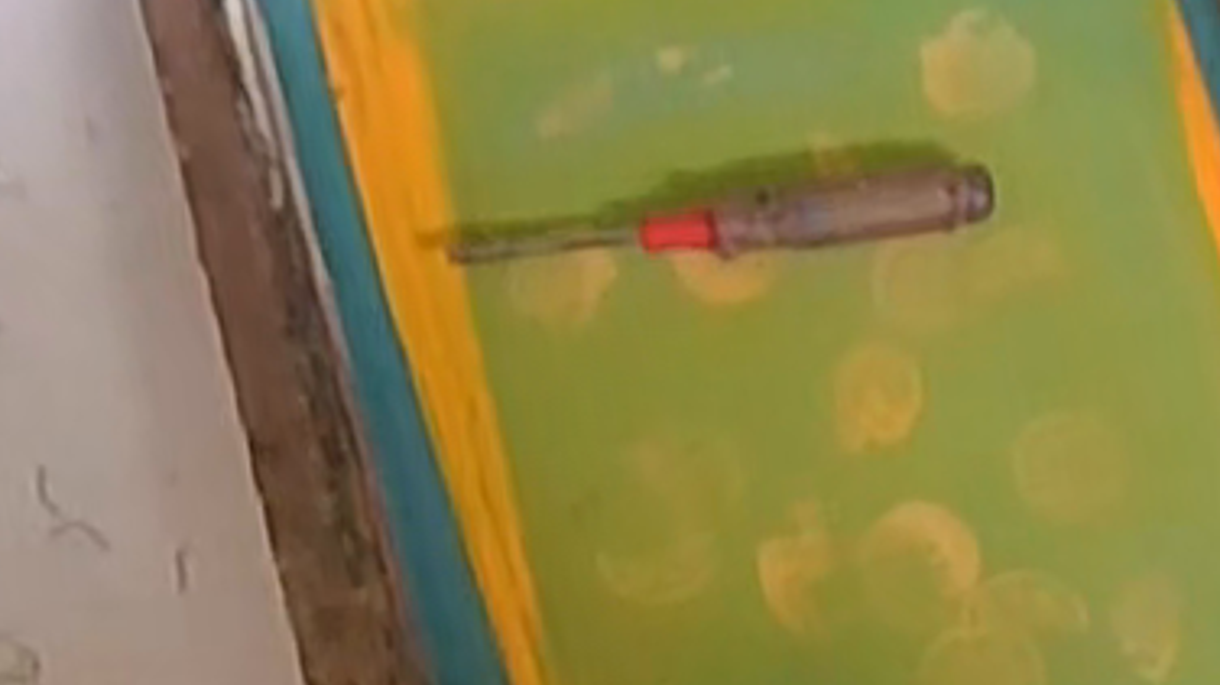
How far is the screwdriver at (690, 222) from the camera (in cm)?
63.5
